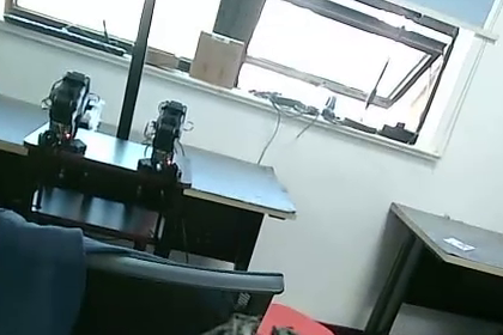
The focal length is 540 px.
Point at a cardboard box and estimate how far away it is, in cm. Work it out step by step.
Pixel: (217, 62)
Endpoints: (211, 82), (224, 37)
Apparent span = √((224 - 211)² + (82 - 37)²) = 47 px
Actual span ≈ 16.3 cm
Distance from the camera = focal length × actual span / apparent span = 540 × 16.3 / 47 = 187.3 cm
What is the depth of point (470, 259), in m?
1.80
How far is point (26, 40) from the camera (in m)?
1.88
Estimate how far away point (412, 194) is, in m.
2.21
